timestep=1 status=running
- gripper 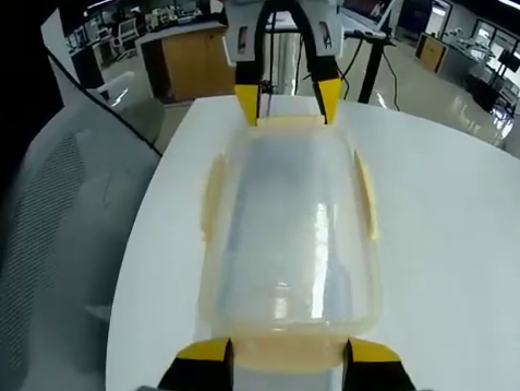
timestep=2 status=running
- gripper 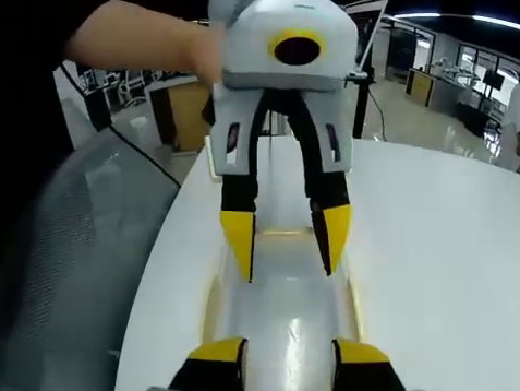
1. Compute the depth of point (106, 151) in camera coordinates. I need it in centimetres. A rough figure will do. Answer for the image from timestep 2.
29 centimeters
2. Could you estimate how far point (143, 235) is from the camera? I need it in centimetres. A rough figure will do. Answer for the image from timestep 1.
25 centimeters
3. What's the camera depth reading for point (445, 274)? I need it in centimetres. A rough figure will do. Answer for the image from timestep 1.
20 centimeters
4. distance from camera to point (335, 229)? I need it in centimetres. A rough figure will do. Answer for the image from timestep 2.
15 centimeters
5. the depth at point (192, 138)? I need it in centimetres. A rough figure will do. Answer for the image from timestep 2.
205 centimeters
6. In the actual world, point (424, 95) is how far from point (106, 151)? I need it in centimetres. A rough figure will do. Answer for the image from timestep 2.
495 centimeters
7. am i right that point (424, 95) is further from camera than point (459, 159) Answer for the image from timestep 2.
Yes
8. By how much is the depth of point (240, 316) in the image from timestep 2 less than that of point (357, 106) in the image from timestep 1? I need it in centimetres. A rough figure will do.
20 centimeters
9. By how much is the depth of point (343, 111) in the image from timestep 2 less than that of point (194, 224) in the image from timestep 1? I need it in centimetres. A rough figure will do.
11 centimeters
